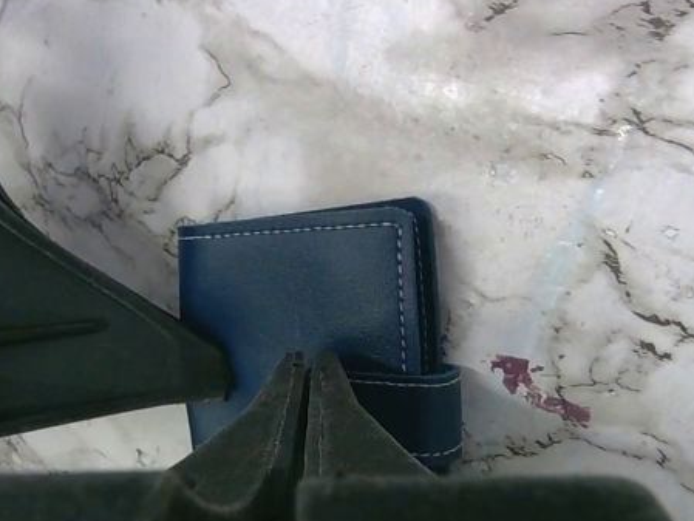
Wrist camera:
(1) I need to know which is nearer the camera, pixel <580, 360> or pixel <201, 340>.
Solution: pixel <580, 360>
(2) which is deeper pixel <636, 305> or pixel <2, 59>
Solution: pixel <2, 59>
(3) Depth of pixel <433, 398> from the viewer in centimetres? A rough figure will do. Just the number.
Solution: 14
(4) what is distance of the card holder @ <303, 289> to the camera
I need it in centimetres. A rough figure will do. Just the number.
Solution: 16
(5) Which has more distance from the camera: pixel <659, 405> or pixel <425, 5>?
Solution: pixel <425, 5>
